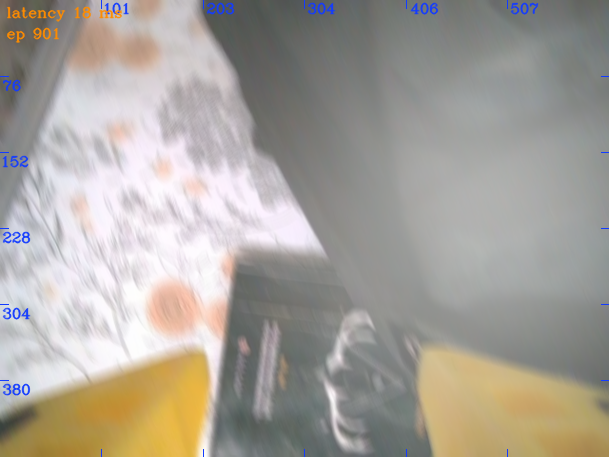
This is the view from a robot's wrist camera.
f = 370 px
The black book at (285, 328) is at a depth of 25 centimetres.
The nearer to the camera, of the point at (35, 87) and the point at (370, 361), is the point at (370, 361).
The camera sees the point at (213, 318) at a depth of 27 centimetres.
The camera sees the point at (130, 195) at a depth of 28 centimetres.
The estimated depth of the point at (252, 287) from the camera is 26 centimetres.
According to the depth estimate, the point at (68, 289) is 27 centimetres from the camera.
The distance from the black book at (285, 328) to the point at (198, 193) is 12 centimetres.
